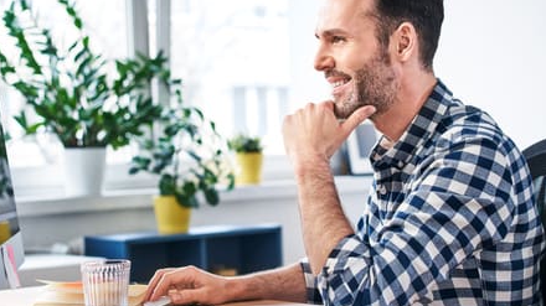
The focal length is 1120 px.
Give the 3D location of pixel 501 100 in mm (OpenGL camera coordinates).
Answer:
(1005, 229, -4924)

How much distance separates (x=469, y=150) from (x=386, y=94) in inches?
12.1

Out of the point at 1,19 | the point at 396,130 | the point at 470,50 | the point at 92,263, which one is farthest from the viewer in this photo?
the point at 470,50

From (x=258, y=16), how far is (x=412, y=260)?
3.57 meters

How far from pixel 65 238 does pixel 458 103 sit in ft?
7.62

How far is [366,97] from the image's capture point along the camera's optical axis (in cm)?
211

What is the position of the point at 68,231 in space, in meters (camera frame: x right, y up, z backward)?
(-0.75, -0.29, -4.11)

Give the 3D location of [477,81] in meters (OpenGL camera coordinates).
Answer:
(0.91, 0.32, -5.02)

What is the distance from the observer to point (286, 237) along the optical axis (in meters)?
4.84

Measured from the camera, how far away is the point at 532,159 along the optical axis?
6.92ft

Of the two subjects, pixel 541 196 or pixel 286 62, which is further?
pixel 286 62

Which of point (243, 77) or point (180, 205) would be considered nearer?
point (180, 205)

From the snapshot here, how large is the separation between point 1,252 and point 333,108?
69 centimetres

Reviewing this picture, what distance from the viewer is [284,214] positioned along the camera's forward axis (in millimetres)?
4827

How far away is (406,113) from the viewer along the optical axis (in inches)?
83.1

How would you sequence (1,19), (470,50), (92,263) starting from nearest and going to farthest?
(92,263) → (1,19) → (470,50)

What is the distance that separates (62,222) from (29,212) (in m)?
0.18

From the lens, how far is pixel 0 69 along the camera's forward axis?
12.7 ft

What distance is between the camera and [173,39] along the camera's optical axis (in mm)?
4770

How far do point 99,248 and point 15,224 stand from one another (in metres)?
1.91

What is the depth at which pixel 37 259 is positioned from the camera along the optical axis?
3.60 meters

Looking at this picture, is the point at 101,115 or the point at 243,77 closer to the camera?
the point at 101,115

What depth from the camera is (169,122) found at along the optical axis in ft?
14.6
